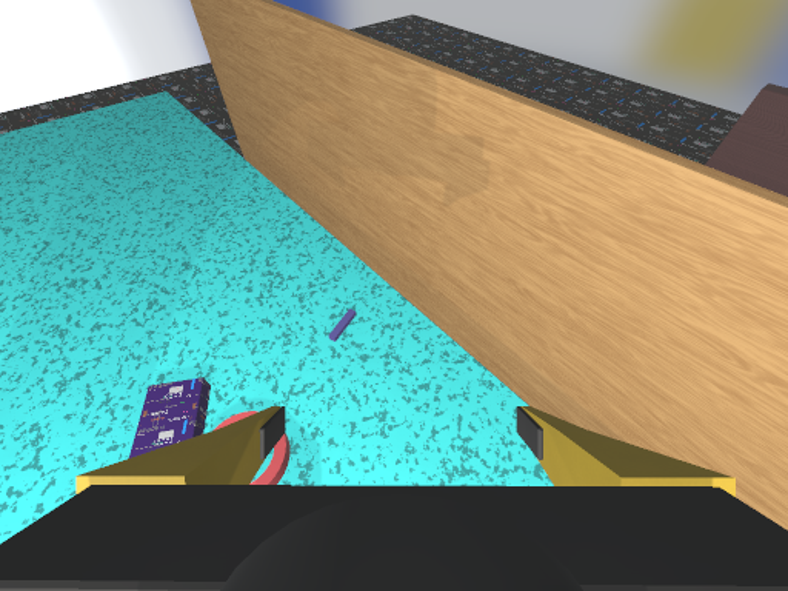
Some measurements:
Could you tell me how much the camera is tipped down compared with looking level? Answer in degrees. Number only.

51

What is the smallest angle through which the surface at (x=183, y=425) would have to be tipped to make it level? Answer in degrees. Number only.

0

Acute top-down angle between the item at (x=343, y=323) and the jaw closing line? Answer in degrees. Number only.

61

